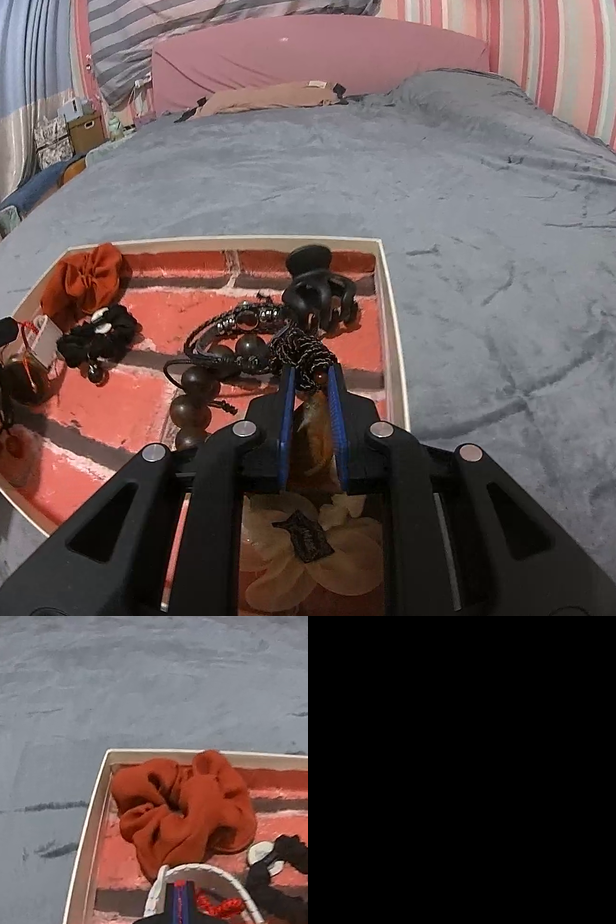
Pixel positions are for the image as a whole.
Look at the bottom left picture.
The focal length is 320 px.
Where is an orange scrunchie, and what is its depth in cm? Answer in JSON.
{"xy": [182, 810], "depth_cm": 17.4}
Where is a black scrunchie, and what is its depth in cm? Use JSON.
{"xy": [301, 882], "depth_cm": 18.6}
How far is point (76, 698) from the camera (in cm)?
36.2
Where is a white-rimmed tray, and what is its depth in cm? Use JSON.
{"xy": [84, 853], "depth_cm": 16.1}
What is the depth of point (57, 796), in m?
0.23
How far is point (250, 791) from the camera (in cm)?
24.6
